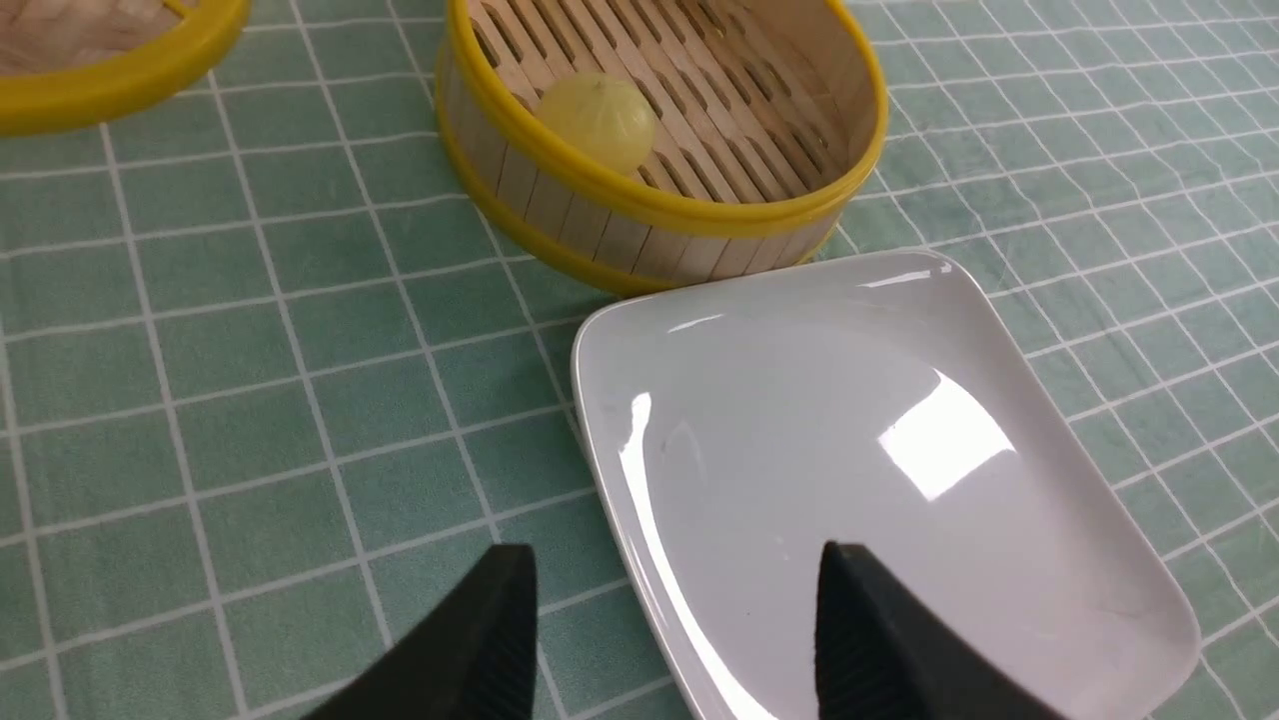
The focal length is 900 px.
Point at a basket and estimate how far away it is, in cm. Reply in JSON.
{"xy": [756, 76], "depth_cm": 50.6}
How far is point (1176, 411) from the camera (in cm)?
50.3
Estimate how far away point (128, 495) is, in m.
0.32
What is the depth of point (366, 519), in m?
0.34
